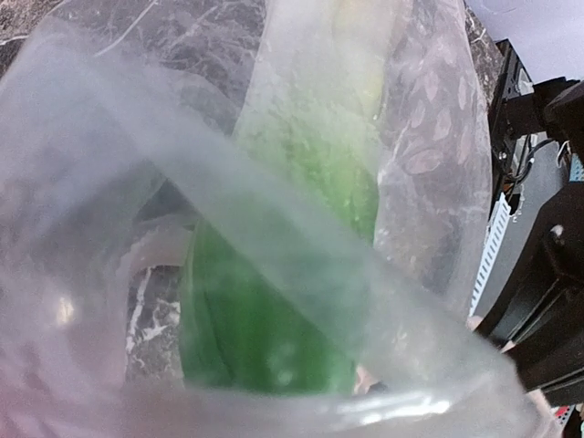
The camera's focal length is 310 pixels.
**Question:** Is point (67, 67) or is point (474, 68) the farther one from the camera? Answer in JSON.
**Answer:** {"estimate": "point (474, 68)"}

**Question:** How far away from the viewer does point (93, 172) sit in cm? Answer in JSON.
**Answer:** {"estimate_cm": 19.7}

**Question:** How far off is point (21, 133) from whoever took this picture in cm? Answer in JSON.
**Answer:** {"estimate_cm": 17.1}

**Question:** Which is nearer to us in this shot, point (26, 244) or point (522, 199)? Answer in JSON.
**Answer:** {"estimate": "point (26, 244)"}

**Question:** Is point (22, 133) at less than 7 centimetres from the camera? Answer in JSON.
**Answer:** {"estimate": false}

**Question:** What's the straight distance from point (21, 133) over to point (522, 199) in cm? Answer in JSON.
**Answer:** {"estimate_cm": 64.6}

